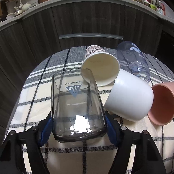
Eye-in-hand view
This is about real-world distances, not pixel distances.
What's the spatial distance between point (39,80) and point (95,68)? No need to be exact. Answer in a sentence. It's about 147mm.
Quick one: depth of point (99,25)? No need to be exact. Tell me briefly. Maybe 548mm.
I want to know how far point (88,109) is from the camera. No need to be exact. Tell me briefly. Somewhere near 93mm.
